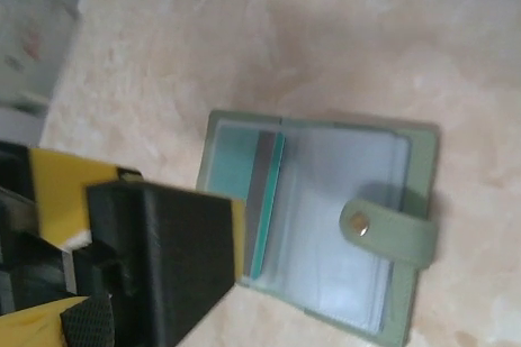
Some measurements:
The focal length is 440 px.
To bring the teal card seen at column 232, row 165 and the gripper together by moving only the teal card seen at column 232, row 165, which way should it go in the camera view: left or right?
right
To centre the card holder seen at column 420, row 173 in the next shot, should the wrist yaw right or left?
right
